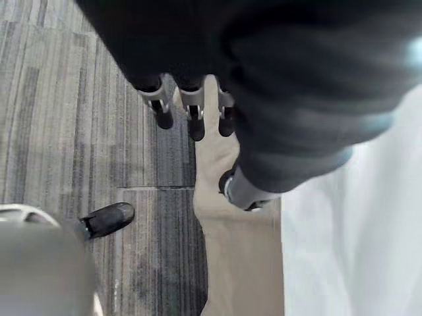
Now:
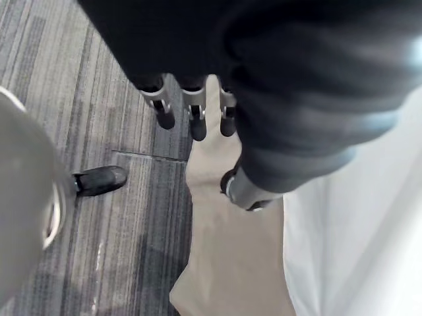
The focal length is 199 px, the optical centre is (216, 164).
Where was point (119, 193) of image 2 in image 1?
[128, 230]
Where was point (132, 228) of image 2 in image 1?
[145, 264]
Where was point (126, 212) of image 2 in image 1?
[138, 247]
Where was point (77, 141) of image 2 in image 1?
[82, 184]
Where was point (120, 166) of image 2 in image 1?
[127, 202]
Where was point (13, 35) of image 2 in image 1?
[8, 88]
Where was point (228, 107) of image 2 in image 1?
on the gripper
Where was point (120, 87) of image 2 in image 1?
[119, 123]
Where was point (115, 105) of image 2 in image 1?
[115, 142]
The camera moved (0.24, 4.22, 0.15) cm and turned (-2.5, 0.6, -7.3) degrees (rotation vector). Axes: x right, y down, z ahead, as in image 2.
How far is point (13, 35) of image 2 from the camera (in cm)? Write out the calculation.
Match in image 1: (8, 88)
Lens distortion: too large to triangulate
Depth by eye ≈ 48.6 cm
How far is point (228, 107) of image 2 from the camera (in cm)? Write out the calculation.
Match in image 1: it moves with the camera, so can't triangulate
Depth by eye ≈ 14.8 cm
